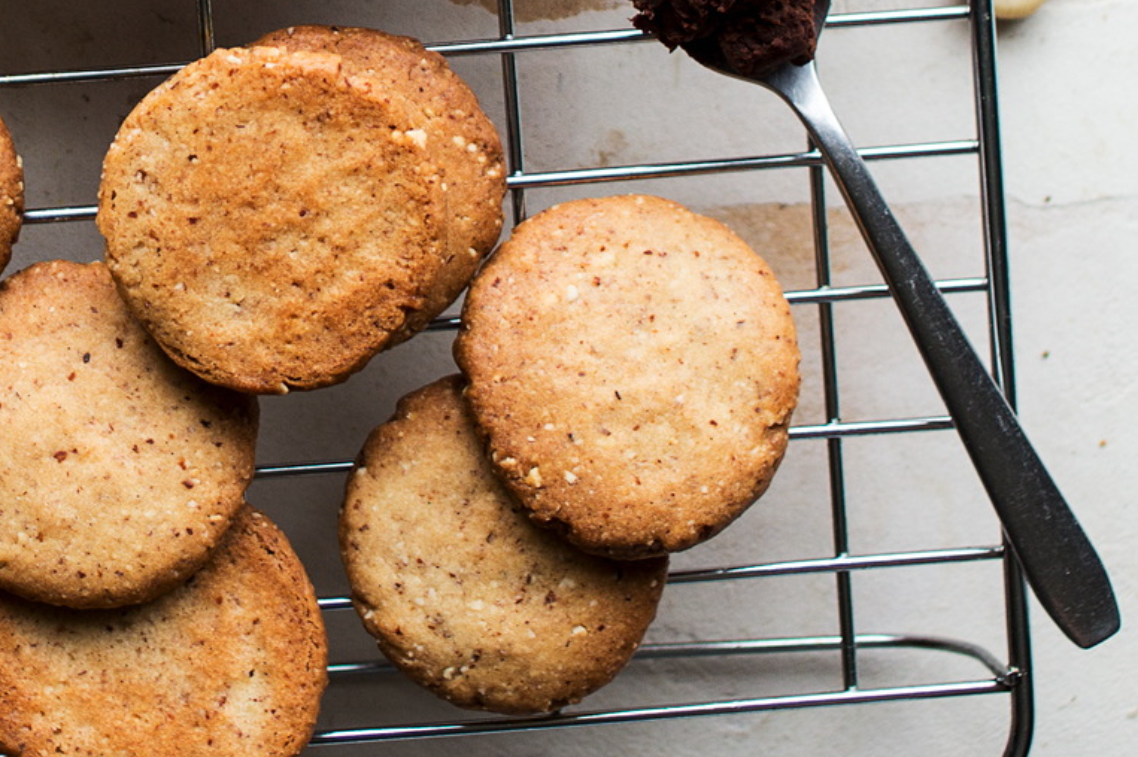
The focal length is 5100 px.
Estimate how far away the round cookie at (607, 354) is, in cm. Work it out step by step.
Edges: (626, 195), (626, 557)
True span ≈ 5.4 cm
Span in the image = 557 − 195 = 362 px
Depth = focal length × true span / span in the image = 5100 × 5.4 / 362 = 76.1 cm
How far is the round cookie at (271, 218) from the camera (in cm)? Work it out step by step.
Edges: (97, 218), (445, 218)
True span ≈ 5.2 cm
Span in the image = 445 − 97 = 348 px
Depth = focal length × true span / span in the image = 5100 × 5.2 / 348 = 76.2 cm
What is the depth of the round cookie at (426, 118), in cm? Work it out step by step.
Edges: (291, 27), (414, 334)
True span ≈ 5.0 cm
Span in the image = √((414 − 291)² + (334 − 27)²) = 331 px
Depth = focal length × true span / span in the image = 5100 × 5.0 / 331 = 77.0 cm
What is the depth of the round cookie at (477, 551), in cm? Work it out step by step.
Edges: (358, 453), (615, 676)
True span ≈ 5.1 cm
Span in the image = √((615 − 358)² + (676 − 453)²) = 340 px
Depth = focal length × true span / span in the image = 5100 × 5.1 / 340 = 76.5 cm
